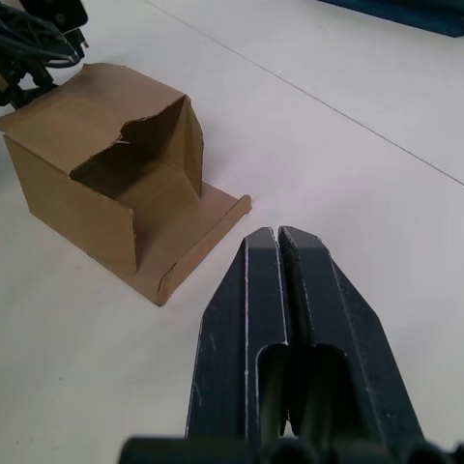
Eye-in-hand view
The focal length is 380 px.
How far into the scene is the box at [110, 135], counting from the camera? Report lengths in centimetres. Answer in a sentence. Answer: Seen from the camera, the box at [110, 135] lies at a depth of 23.3cm.
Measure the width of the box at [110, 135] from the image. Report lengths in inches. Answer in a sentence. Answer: Width-wise, the box at [110, 135] comes in at 4.8in.
